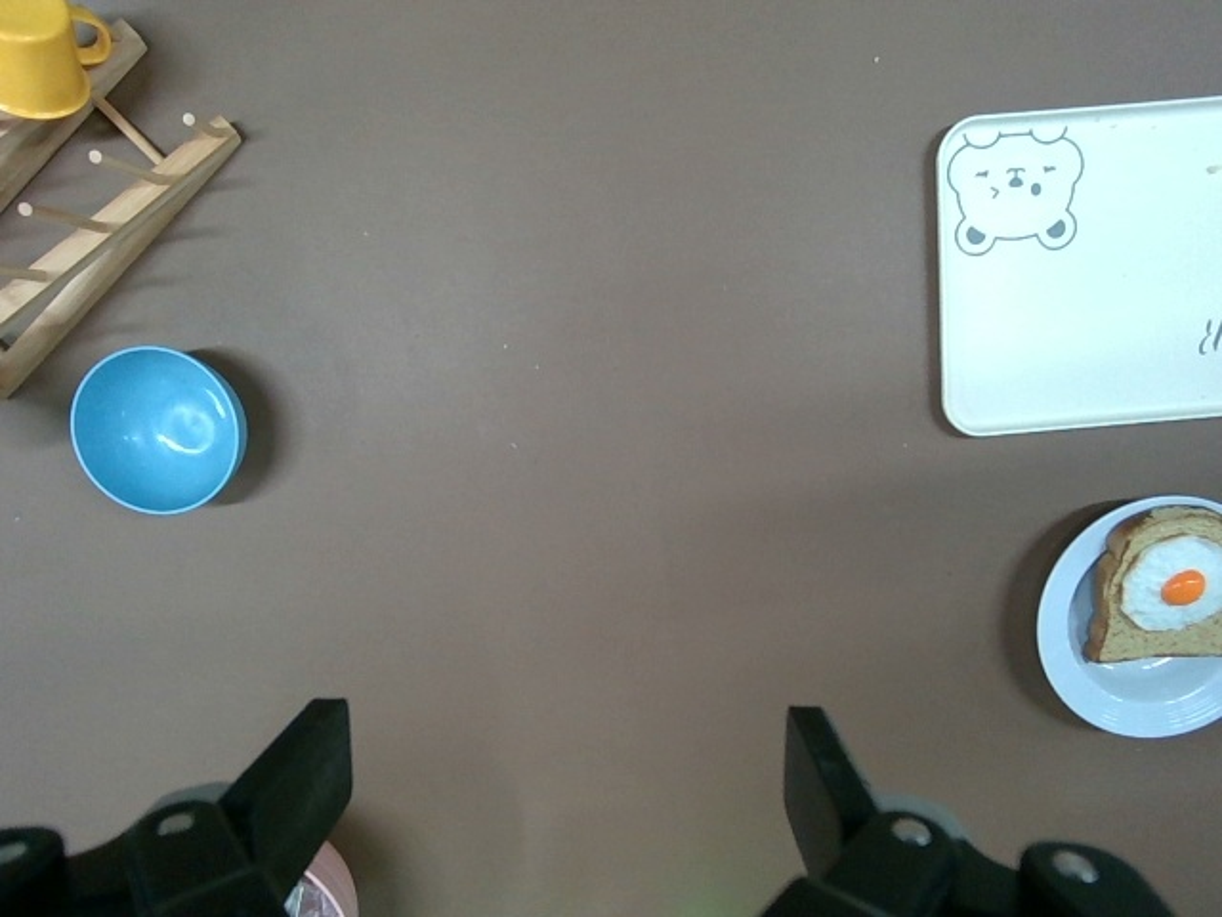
The blue bowl measures 134 millimeters across.
The distance between the lens and the egg toast is 620 millimeters.
